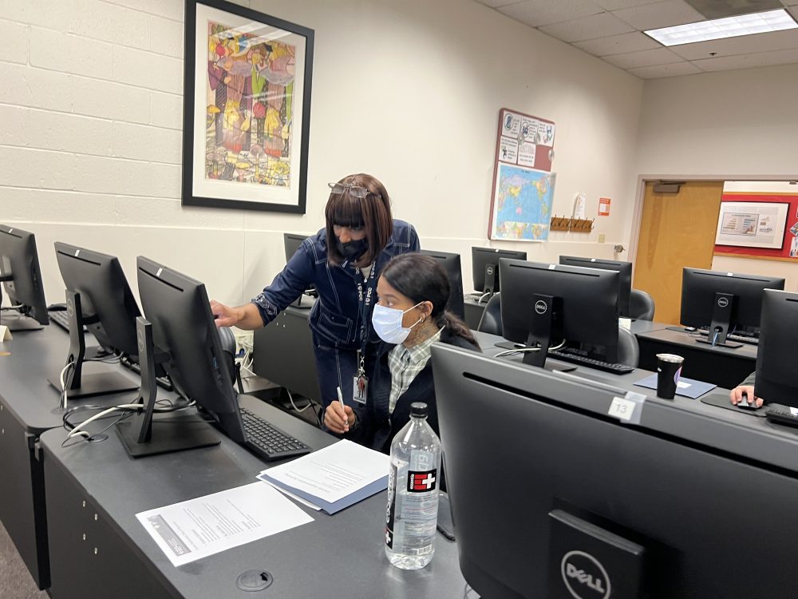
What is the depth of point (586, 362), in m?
2.377
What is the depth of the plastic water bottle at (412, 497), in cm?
96.2
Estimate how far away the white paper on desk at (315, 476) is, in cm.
128.0
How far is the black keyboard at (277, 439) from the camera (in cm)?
142.6
